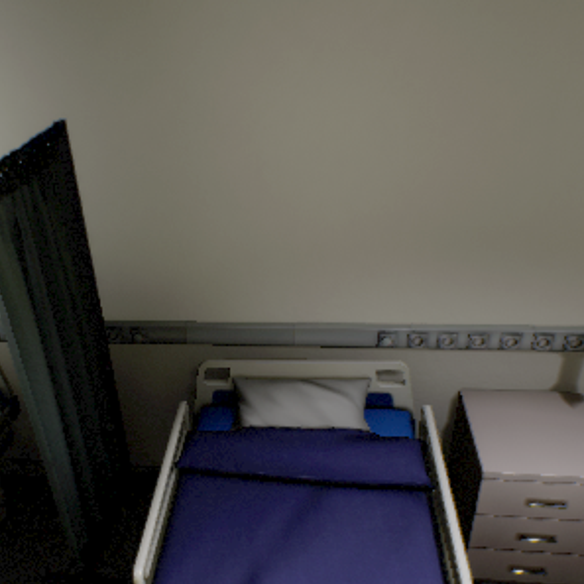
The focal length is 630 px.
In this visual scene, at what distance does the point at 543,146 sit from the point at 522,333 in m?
0.75

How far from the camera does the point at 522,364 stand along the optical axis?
291 cm

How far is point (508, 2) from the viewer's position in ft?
7.62

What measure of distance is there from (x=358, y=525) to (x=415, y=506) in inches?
9.3

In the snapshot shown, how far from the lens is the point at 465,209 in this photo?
262cm

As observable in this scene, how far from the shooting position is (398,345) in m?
2.85

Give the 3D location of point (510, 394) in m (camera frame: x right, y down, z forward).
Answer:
(0.95, 0.48, 2.90)

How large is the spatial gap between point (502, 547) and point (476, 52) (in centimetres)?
190

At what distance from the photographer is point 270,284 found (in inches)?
110

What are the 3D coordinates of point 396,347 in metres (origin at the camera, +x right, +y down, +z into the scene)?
(0.45, 0.26, 2.85)

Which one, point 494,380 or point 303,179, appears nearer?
point 303,179

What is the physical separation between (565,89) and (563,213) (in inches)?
17.7

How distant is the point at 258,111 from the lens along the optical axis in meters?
2.49

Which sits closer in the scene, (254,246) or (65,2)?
(65,2)

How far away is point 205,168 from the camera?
102 inches

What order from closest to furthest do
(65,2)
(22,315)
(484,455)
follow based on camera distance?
(22,315)
(65,2)
(484,455)

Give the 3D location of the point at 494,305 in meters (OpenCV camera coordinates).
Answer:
(0.83, 0.08, 2.80)

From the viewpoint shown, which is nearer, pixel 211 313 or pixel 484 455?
pixel 484 455

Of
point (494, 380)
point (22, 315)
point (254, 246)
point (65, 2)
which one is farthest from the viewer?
point (494, 380)

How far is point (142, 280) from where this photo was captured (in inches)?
111

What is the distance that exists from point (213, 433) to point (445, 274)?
1.17 m

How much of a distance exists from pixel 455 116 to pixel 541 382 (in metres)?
1.25

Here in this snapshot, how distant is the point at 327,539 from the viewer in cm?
217
